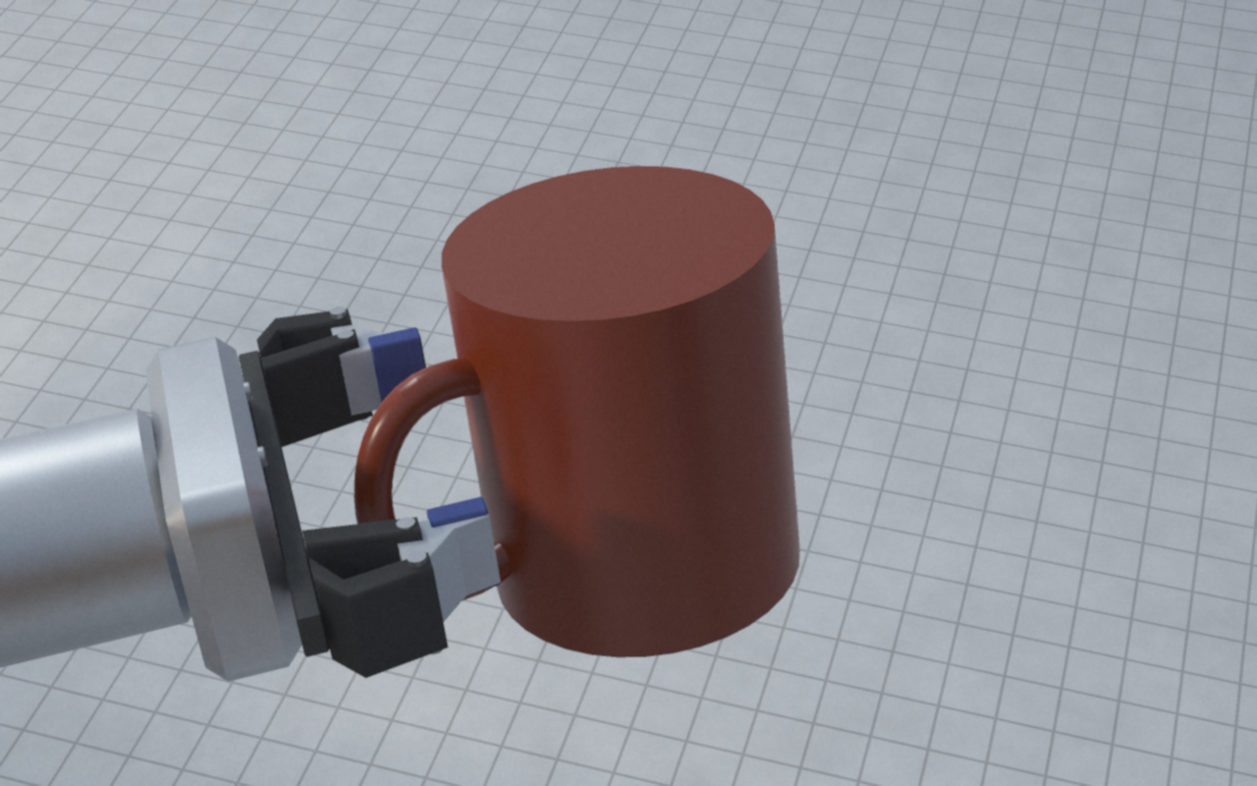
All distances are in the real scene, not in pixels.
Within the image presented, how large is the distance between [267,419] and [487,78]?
6.546ft

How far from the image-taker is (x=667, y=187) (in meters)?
0.550

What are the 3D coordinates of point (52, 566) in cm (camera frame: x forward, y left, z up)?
(50.1, 13.9, -4.2)

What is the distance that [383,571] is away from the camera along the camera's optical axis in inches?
18.91

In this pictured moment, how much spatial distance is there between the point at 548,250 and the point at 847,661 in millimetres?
1340

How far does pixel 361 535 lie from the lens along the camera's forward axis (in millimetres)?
492

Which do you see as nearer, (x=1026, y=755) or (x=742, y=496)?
(x=742, y=496)

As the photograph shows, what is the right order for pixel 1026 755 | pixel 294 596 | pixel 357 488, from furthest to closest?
pixel 1026 755
pixel 357 488
pixel 294 596

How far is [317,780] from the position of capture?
5.654ft

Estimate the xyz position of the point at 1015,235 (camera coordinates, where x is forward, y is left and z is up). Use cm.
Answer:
(228.1, -42.5, 17.3)

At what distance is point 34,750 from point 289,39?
1.115 m

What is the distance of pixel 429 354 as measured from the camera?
213.0cm

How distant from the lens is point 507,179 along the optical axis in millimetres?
2358

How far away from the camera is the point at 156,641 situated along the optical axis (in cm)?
183.8

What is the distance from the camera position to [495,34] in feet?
8.488

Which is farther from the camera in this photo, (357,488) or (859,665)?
(859,665)

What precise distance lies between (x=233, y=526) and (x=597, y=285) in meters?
0.105

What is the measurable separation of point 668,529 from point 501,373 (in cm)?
5.8

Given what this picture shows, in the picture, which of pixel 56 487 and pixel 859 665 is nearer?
pixel 56 487

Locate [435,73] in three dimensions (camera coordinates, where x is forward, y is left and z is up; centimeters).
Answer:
(252.2, 23.4, 38.8)

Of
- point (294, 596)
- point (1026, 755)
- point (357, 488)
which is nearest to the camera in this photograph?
point (294, 596)

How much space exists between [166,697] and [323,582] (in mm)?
1369

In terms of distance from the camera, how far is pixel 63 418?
2057 mm
